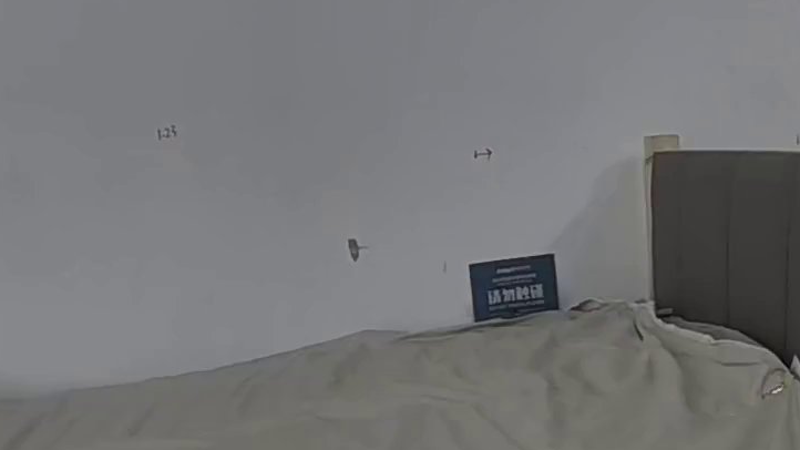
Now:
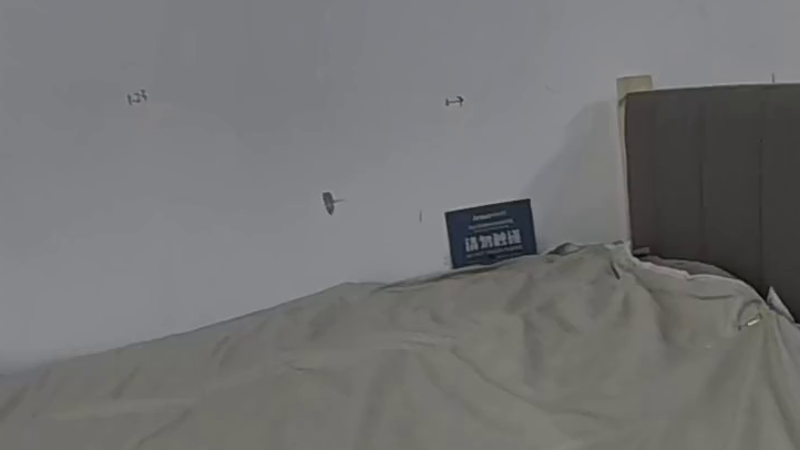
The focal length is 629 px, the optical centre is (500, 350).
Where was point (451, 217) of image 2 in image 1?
[475, 269]
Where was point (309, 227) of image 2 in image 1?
[332, 274]
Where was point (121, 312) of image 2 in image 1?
[140, 345]
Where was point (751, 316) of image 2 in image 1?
[775, 385]
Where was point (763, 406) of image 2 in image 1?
out of view
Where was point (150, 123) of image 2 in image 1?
[179, 159]
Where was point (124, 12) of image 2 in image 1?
[158, 46]
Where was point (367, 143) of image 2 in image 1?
[395, 192]
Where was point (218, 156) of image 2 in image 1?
[246, 197]
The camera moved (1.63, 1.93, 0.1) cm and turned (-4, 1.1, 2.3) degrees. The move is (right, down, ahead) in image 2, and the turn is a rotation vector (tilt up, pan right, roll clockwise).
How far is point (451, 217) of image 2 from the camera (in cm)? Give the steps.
Match in image 1: (475, 269)
Lens distortion: small
Corrected for the turn = (475, 269) rotated by (4, -1.1, -2.3) degrees = (458, 225)
Disparity in y = 225 - 217 = 8 px, too small to triangulate
Estimated depth ≈ 122.5 cm
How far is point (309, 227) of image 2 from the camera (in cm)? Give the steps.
Match in image 1: (332, 274)
Lens distortion: too large to triangulate
Estimated depth ≈ 116.8 cm
